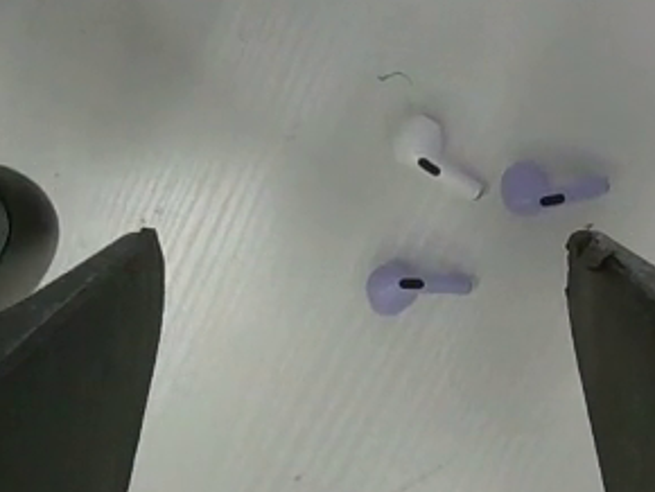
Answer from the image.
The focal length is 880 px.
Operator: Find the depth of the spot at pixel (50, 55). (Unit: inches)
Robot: 11.8
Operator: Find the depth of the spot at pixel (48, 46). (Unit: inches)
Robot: 11.8
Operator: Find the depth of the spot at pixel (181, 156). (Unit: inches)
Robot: 11.7
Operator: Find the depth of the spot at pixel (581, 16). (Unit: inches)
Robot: 10.5
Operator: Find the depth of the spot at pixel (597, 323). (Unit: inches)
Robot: 5.1
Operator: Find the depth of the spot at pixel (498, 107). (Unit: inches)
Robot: 10.8
